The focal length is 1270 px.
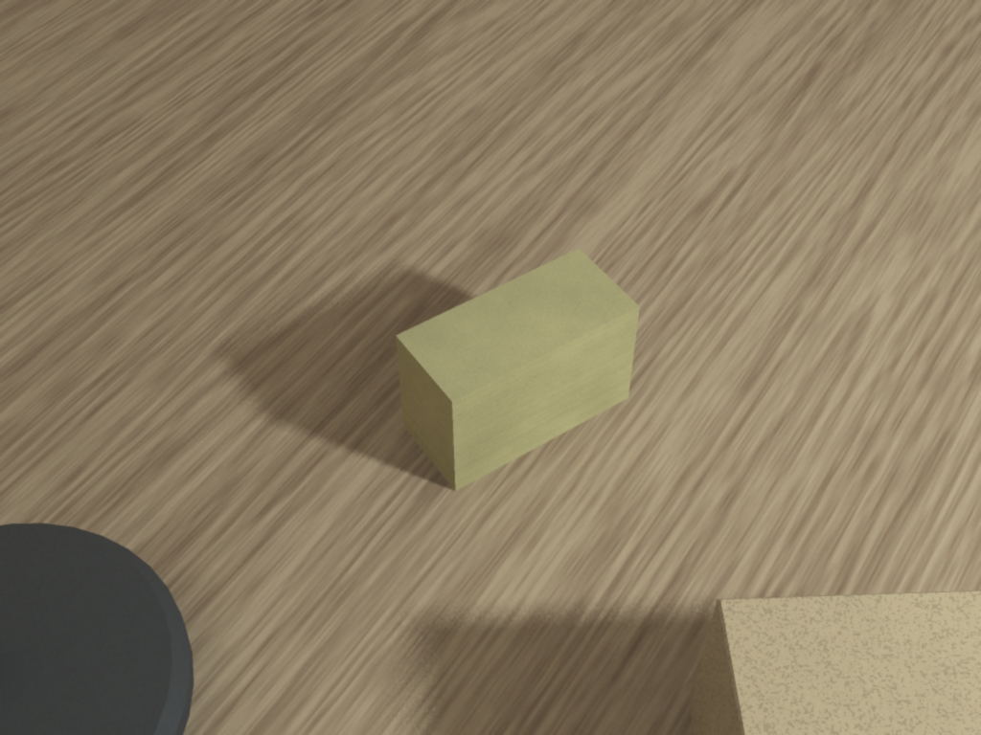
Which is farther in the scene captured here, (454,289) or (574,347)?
(454,289)

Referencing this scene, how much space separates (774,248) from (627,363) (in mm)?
123

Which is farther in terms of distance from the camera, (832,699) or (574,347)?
(574,347)

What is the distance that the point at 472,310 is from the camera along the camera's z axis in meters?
0.489

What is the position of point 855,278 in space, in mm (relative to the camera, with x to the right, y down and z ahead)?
(166, -41, 579)

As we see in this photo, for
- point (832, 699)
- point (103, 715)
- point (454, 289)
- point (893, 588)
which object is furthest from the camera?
point (454, 289)

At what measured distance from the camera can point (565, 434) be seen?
1.703 feet

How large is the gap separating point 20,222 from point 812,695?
0.430 meters

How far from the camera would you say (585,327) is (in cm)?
48.3

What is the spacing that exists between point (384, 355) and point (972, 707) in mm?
281

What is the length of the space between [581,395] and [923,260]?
19.1 cm

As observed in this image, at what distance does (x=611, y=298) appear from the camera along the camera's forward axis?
1.618 feet

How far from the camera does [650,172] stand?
0.628 meters

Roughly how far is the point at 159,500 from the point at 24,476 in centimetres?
5.7

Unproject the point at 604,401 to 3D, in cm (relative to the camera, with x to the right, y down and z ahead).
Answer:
(4.7, 1.4, 52.2)

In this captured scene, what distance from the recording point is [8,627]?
44.0cm

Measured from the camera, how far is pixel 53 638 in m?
0.437

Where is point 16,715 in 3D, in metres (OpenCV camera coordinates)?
(-0.156, 0.115, 0.418)

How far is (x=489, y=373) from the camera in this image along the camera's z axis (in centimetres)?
46.8

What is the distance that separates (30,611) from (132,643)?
0.040m

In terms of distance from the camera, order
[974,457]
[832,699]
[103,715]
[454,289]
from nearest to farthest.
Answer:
[832,699] → [103,715] → [974,457] → [454,289]

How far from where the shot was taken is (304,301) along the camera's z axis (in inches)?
22.41

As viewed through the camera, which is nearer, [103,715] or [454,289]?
[103,715]
